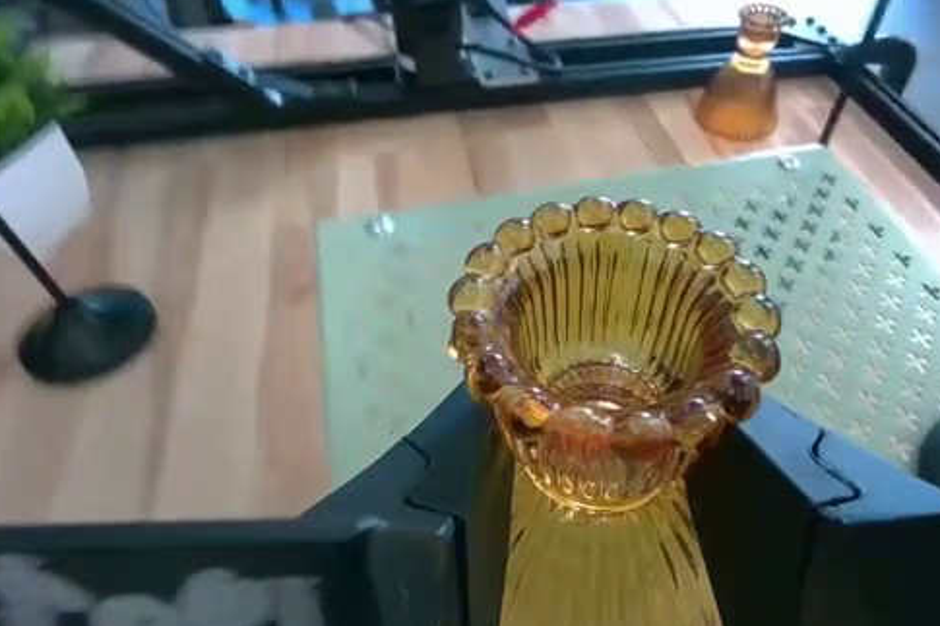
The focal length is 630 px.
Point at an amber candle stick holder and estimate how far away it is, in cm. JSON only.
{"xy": [735, 113], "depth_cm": 51.3}
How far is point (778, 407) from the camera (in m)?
0.084
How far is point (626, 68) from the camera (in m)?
0.558
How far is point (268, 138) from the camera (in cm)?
49.7
